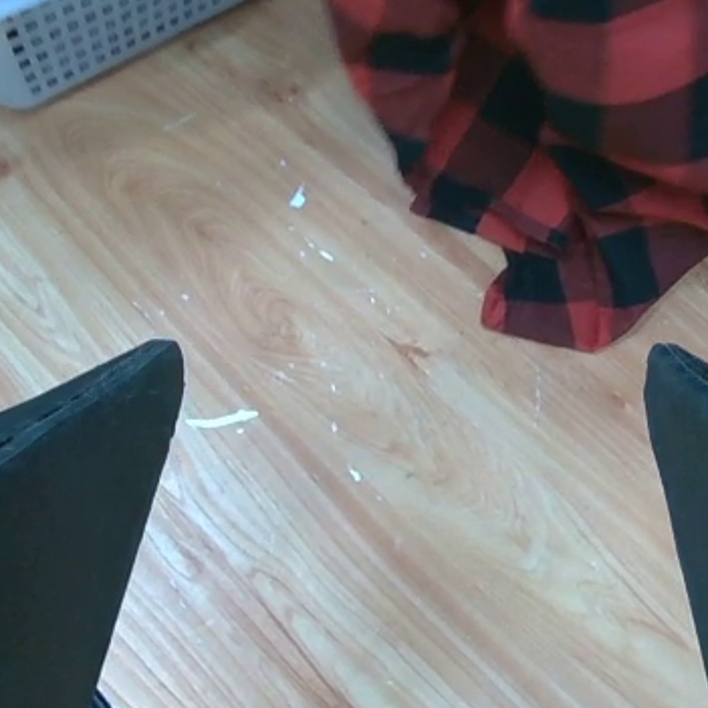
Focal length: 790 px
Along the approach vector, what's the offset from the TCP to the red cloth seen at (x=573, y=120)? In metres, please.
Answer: 0.199 m
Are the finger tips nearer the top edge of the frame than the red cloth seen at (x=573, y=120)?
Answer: no
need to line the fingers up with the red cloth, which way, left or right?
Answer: right
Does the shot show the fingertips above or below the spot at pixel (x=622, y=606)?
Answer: above
